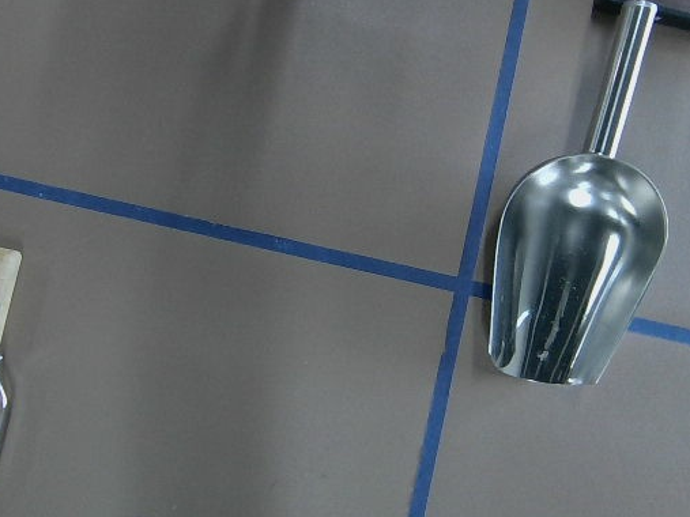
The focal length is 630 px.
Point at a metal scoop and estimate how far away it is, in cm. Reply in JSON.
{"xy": [583, 225], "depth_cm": 37.5}
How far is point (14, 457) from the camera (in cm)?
40.7
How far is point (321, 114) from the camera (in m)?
0.424
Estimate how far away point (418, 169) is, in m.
0.419
